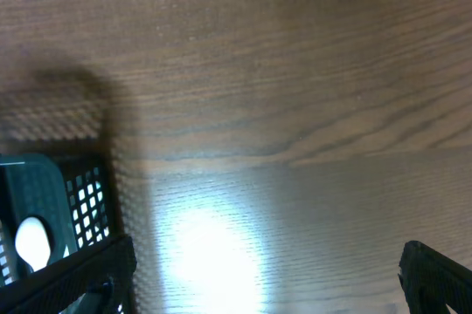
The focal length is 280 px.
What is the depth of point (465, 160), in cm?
29.5
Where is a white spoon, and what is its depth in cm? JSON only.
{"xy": [31, 238], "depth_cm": 29.3}
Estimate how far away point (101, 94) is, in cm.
27.5
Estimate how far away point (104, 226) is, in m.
0.28
